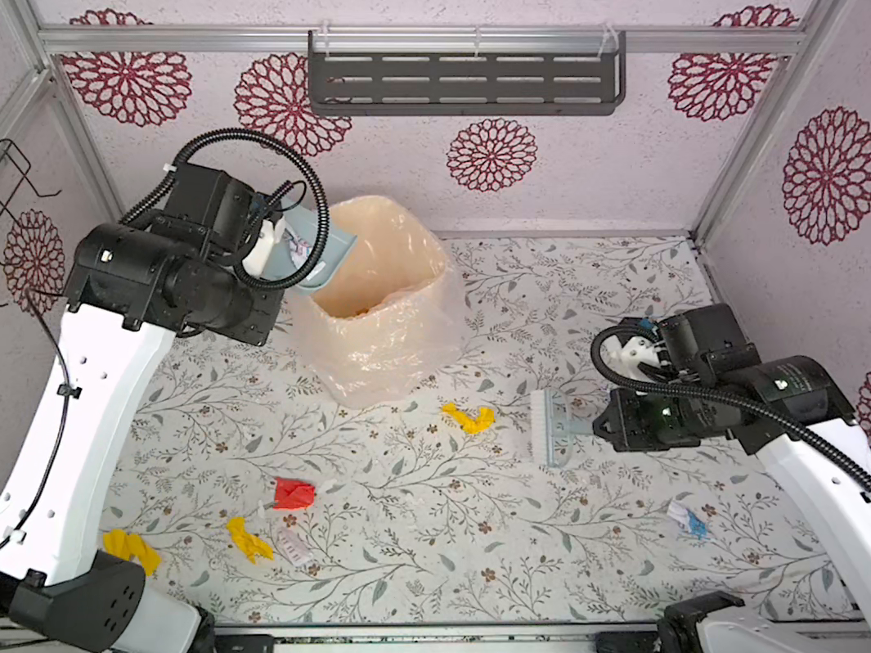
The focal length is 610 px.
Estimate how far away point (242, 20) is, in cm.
93.2
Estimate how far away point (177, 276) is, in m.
0.432
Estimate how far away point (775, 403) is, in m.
0.482
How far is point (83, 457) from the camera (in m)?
0.403
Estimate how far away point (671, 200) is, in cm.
123.1
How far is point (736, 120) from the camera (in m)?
1.085
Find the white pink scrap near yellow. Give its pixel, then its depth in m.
(293, 544), 0.852 m
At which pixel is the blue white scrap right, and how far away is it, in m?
(683, 515), 0.873 m
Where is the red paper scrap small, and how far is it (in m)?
(287, 493), 0.891 m
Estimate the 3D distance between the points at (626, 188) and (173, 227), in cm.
98.1
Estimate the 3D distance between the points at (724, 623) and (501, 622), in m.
0.275
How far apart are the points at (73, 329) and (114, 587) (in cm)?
19.2
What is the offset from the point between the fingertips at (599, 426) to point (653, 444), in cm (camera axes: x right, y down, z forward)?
2.2, -0.3, -10.2
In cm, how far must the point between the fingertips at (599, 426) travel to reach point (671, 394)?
14.7
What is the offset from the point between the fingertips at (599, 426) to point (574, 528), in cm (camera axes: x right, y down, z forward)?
0.8, 17.4, 12.7
